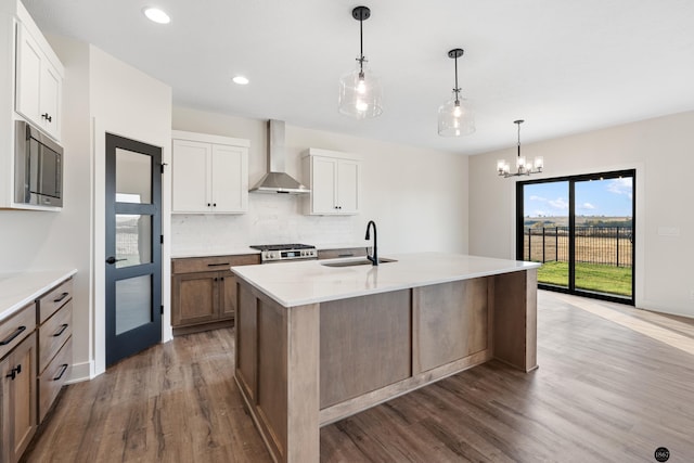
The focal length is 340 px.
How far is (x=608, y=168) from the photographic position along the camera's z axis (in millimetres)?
4992

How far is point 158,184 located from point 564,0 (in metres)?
3.63

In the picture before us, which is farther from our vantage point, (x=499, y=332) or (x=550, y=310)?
(x=550, y=310)

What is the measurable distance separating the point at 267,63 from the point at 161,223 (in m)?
1.89

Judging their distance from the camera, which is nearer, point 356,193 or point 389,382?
point 389,382

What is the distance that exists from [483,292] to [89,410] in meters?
3.07

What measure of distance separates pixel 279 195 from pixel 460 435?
147 inches

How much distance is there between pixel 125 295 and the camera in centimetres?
306

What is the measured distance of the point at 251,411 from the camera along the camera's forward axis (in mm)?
2209

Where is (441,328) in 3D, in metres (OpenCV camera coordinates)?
(0.74, 0.75, 2.62)

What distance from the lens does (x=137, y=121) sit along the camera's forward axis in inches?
122

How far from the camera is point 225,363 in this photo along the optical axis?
9.81ft

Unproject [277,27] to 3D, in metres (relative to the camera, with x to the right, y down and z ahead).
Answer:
(-0.52, -1.50, 2.48)

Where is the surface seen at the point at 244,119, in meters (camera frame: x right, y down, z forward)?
(-1.39, -1.51, 4.55)

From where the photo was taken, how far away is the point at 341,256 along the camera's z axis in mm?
4750

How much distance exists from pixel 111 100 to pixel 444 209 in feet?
18.6

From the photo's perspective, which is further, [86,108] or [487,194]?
[487,194]

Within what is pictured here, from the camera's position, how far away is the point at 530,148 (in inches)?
235

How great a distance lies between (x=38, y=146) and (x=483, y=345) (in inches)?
142

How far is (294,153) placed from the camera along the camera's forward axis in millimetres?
4973

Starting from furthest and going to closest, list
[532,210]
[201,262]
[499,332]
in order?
[532,210] → [201,262] → [499,332]

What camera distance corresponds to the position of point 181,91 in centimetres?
365

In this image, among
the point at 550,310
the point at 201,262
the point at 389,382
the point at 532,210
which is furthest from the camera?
the point at 532,210
